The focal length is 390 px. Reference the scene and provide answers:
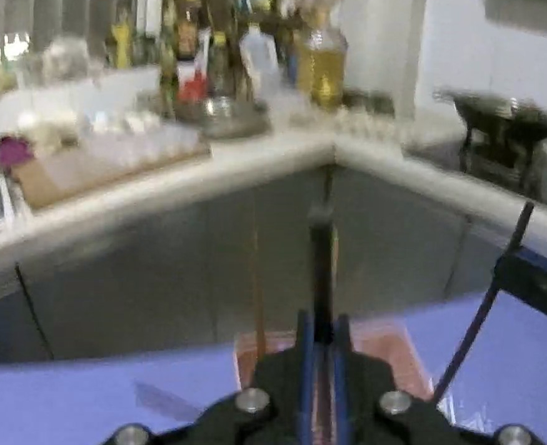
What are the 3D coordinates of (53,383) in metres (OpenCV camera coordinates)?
(-0.277, 0.191, 0.389)

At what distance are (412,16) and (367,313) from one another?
3.134 ft

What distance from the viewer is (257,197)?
32.42 inches

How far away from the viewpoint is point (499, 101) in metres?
0.96

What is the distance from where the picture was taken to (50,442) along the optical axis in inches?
12.43

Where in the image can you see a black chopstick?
[319,266]

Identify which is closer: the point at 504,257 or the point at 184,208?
the point at 504,257

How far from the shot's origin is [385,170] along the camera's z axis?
0.84 meters

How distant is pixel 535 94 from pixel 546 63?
108 millimetres

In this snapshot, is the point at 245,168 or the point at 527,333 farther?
the point at 245,168

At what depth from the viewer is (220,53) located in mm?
1036

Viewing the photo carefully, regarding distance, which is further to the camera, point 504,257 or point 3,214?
point 3,214

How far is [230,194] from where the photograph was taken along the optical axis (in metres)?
0.77

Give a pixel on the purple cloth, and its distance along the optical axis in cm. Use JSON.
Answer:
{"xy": [64, 423], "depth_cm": 34.2}

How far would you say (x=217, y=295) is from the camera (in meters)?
0.84

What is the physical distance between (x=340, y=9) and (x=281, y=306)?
0.94 m

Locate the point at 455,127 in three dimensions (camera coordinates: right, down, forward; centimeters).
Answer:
(58.7, -31.7, 114.1)

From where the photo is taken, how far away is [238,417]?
2.92 inches

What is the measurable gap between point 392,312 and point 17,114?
111.7 cm
